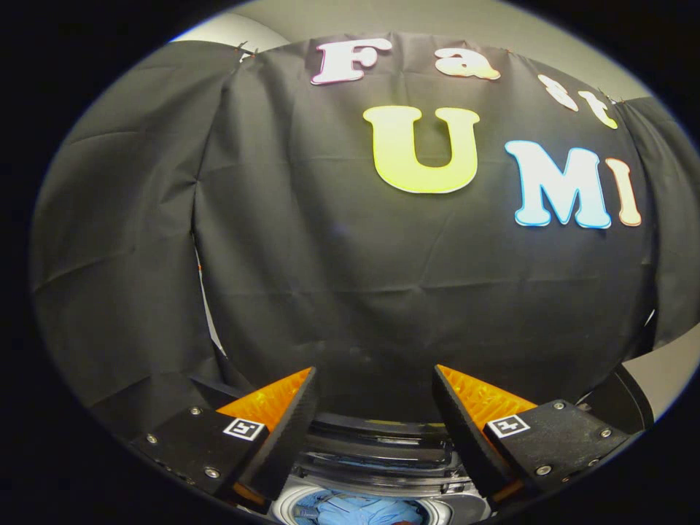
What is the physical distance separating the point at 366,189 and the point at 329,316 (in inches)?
15.46

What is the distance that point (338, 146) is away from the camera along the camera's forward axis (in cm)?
57.0

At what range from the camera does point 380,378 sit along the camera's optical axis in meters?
0.65

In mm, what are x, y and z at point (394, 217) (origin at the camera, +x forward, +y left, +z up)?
(588, -109, 131)

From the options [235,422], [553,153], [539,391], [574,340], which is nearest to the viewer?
[235,422]

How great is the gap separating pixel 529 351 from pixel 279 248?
32.59 inches

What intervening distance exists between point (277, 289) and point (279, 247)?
12.2 centimetres

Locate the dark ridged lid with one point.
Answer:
(377, 437)

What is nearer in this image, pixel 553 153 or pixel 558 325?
pixel 553 153

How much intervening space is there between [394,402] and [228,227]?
0.79 metres

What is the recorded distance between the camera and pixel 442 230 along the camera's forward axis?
0.58m

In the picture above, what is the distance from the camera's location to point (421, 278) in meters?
0.60

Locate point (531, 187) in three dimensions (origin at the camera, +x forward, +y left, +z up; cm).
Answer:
(49.7, -49.7, 25.6)

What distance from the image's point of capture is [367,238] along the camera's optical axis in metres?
0.59

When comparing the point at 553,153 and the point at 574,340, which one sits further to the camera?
the point at 574,340

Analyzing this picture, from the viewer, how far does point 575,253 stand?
18.38 inches

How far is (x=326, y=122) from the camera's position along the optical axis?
559 millimetres

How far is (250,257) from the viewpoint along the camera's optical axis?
578 mm

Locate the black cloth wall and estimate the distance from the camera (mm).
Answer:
[344, 277], 606 mm
